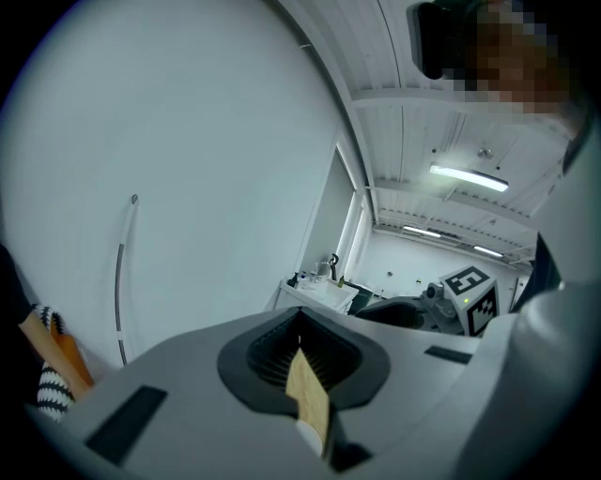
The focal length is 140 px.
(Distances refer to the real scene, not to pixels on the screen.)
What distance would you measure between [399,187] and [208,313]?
3083mm

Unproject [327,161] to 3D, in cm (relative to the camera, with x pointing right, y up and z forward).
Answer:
(28.4, 81.8, 133.8)

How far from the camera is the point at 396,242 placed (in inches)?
156.73

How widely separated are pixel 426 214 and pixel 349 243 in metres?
2.257

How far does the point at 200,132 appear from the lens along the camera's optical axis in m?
0.452

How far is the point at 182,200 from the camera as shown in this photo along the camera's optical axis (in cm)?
48.4

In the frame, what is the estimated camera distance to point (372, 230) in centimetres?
427.1

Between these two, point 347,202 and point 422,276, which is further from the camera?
point 422,276

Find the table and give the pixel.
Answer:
[307,393]

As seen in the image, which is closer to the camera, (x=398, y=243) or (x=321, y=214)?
(x=321, y=214)

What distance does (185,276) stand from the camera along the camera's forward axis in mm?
551

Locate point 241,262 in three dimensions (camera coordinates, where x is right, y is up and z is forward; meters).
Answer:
(-0.344, -0.127, 0.808)

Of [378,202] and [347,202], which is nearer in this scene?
[347,202]

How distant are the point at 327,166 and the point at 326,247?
106.6cm

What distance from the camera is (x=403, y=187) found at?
2131 millimetres

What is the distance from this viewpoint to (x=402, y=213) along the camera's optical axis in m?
3.287

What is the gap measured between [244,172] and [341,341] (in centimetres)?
81.6

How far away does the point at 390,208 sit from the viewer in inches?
131.32
